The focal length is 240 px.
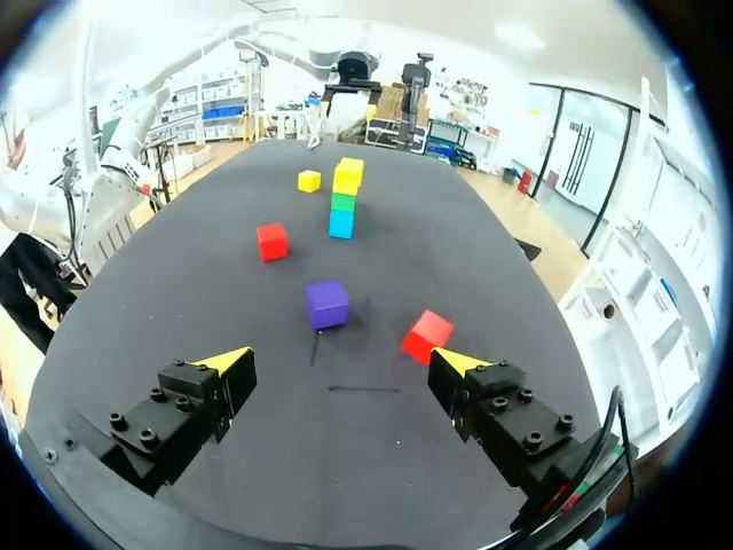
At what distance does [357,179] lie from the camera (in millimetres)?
279

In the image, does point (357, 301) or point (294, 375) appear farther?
point (357, 301)

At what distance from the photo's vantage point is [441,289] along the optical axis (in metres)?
0.265

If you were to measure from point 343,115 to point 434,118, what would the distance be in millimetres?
1569

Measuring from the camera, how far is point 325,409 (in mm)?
154

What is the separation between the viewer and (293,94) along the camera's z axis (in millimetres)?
3217

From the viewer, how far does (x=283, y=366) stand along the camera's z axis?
6.95 inches

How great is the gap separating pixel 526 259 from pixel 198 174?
3.406 meters

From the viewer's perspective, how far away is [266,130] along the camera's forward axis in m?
3.409

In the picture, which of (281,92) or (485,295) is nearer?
(485,295)

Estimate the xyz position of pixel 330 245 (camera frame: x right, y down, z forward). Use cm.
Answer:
(-2.6, -2.7, 30.4)

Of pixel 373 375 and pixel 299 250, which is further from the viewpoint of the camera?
pixel 299 250

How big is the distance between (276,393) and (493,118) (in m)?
5.012

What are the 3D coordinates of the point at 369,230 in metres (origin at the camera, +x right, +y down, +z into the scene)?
(0.026, -0.051, 0.342)

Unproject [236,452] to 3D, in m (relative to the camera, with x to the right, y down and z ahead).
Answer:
(-0.079, 0.127, 0.116)

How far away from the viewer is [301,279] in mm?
255

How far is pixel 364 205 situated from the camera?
401 mm

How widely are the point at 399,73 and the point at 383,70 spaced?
0.274 meters

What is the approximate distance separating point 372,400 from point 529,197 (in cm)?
461.7

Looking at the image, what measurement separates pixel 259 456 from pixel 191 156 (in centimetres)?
359.7

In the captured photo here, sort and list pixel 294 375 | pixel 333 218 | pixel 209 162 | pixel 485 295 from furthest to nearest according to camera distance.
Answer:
pixel 209 162 > pixel 333 218 > pixel 485 295 > pixel 294 375

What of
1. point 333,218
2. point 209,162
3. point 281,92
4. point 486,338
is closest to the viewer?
point 486,338

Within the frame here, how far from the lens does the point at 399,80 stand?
10.224 feet
